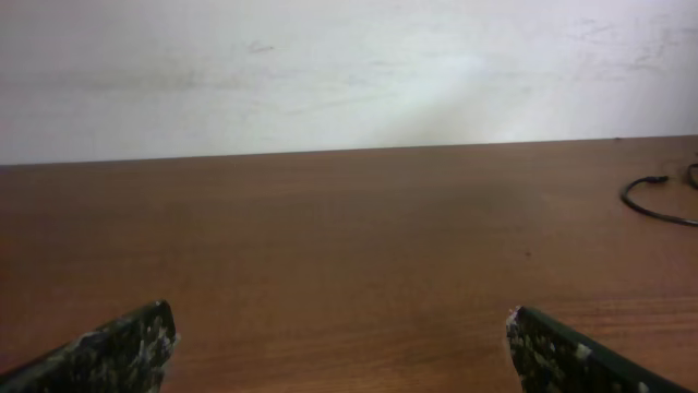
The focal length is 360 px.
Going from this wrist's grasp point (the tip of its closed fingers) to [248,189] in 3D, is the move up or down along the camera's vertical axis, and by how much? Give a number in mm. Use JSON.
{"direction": "up", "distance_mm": 45}

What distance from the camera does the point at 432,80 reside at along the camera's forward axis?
58.9 centimetres

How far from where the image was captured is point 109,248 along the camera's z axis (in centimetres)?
39.0

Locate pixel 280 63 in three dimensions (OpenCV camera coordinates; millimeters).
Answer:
(-107, -207, 549)

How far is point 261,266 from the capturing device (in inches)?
14.36

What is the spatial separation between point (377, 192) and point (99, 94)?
1.482ft

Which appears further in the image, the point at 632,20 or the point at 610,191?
the point at 632,20

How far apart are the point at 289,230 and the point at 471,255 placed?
0.682 feet

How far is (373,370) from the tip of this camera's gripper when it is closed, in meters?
0.198

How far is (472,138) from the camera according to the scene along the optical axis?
0.651 metres

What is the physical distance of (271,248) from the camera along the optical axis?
0.391m

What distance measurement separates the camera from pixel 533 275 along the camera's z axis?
1.165 feet

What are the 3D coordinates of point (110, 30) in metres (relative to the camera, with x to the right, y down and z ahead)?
(-0.340, -0.238, 0.499)

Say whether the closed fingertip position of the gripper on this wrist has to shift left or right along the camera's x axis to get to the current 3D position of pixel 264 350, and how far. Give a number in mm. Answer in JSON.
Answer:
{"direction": "left", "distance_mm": 67}

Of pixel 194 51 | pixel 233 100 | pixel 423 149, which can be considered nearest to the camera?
pixel 194 51

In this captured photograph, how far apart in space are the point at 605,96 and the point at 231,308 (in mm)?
716

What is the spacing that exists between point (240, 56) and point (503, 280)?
1.555ft

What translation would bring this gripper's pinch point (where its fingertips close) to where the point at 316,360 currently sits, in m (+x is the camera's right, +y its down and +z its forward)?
(-0.024, 0.093, 0.178)

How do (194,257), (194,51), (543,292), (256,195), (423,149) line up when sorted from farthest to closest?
(423,149), (194,51), (256,195), (194,257), (543,292)

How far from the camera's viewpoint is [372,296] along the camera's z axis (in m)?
0.331

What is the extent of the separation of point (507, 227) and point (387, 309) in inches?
7.90

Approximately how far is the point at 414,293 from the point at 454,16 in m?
0.436

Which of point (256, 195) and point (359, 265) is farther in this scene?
point (256, 195)

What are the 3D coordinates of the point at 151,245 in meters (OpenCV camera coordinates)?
(-0.222, 0.054, 0.394)

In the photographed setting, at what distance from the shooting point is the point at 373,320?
0.307 m

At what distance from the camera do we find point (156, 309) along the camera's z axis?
86mm
